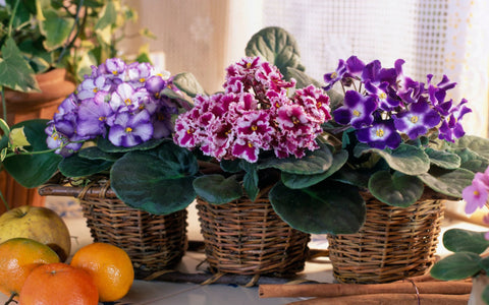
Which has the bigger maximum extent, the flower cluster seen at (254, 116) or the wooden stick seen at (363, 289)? Comparing the flower cluster seen at (254, 116) with the wooden stick seen at (363, 289) by longest dimension, the larger is the wooden stick.
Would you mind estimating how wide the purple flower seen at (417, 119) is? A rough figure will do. To grasp the purple flower seen at (417, 119), the gripper must open about 0.04 m.
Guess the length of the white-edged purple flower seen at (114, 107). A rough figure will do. The estimate for the length of the white-edged purple flower seen at (114, 107) is 0.15 m.
